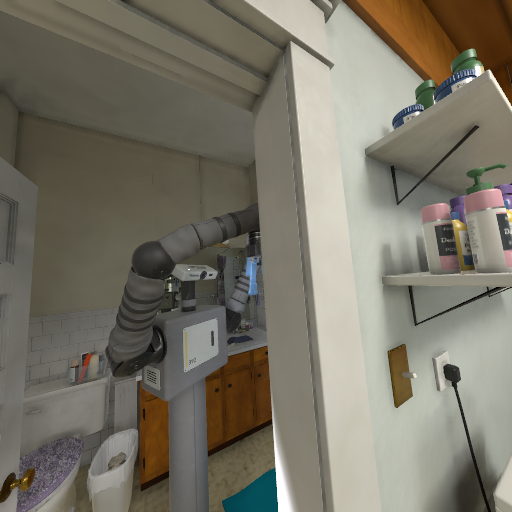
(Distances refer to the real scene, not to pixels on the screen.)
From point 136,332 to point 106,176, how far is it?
6.499 feet

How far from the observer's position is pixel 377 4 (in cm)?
56.3

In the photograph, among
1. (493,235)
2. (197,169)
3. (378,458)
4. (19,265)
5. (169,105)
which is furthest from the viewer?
(197,169)

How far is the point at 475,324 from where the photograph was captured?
674 millimetres

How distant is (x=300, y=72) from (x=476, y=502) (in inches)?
46.40

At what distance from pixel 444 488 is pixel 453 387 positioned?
0.763ft

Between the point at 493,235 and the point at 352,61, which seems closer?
the point at 493,235

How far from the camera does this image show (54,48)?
1165 millimetres

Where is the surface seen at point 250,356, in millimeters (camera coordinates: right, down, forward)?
(-51, 932, 1700)

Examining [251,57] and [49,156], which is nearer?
[251,57]

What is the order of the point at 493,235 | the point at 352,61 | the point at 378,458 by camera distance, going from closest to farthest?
the point at 493,235
the point at 378,458
the point at 352,61

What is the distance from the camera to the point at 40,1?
0.928 feet

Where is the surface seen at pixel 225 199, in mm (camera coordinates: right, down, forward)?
(-391, -725, 2352)

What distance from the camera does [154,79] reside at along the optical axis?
1379mm

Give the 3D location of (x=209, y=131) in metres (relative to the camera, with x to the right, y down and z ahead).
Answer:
(-0.482, -1.290, 1.900)

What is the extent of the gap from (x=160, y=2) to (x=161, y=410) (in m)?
1.906

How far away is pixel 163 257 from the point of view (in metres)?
0.430

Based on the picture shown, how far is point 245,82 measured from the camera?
408mm

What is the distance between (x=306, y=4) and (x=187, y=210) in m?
1.944

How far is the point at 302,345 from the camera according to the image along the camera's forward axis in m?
0.319

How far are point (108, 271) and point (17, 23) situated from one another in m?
1.613

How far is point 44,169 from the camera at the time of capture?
5.214 ft
